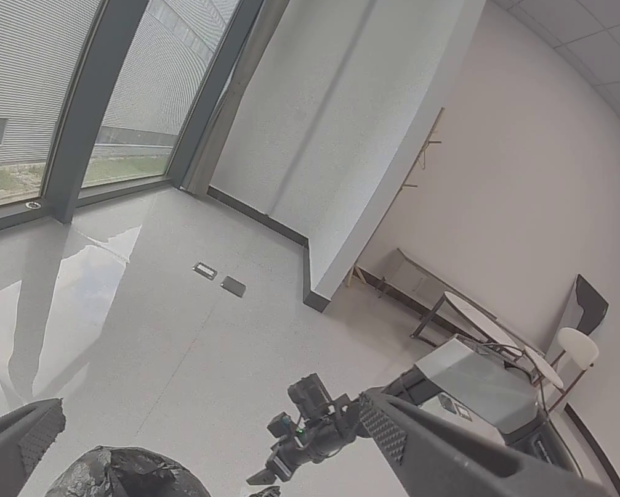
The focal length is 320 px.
1. Next: the surface at (50, 40) or the surface at (311, 34), which is closer to the camera?
the surface at (50, 40)
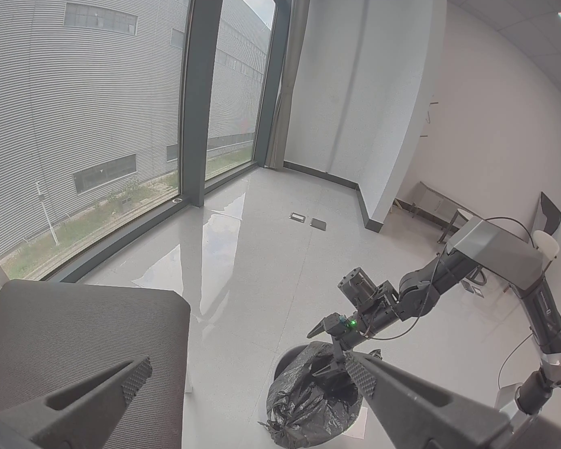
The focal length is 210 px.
2. Next: the surface at (332, 136) or the surface at (187, 64), which is closer to the camera?
the surface at (187, 64)
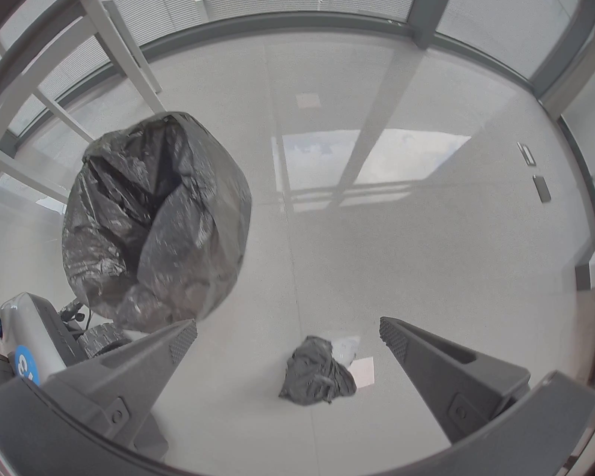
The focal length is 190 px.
3. Next: the surface at (308, 277) or the surface at (320, 100), which is closer to the camera?
the surface at (308, 277)
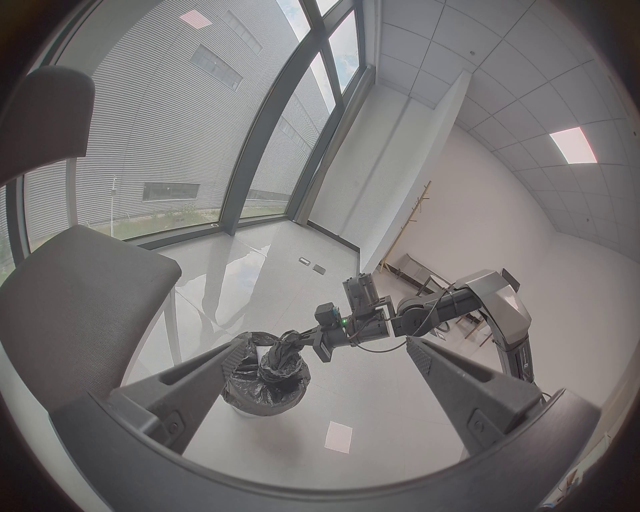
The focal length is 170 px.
4. Next: the surface at (244, 272) or the surface at (431, 258), which is closer to the camera?
the surface at (244, 272)
